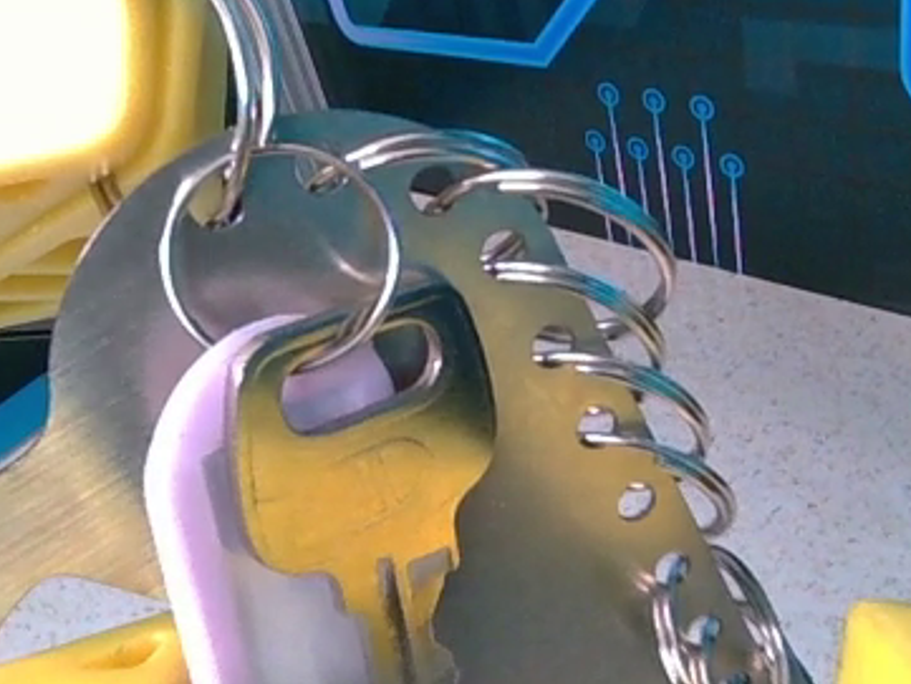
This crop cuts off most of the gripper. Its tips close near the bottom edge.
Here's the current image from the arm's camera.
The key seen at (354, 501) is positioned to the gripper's left.
